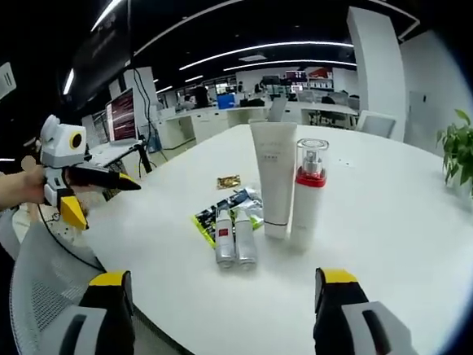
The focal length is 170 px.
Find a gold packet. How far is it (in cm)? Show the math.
Pixel: (228, 181)
Opposite edges: (217, 184), (240, 180)
Size in the image = sqrt((240 - 217)**2 + (184 - 180)**2) = 23 px
Real size ~ 6.6 cm
Distance = focal length * real size / size in the image = 170 * 6.6 / 23 = 48.8 cm
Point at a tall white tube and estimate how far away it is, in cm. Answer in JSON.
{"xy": [274, 179], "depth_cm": 22.8}
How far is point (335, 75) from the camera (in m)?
3.925
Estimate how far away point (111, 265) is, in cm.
27.9
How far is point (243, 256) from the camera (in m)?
0.233
